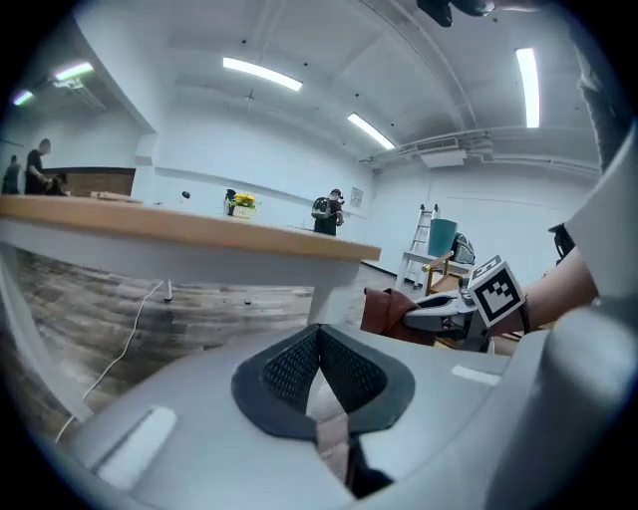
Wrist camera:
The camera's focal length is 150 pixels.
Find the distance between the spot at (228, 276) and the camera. 157mm.
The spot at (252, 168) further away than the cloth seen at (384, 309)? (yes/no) Yes.
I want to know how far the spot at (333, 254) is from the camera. 203mm.
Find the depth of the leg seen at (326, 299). 240mm.
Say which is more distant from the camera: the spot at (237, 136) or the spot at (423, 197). The spot at (423, 197).
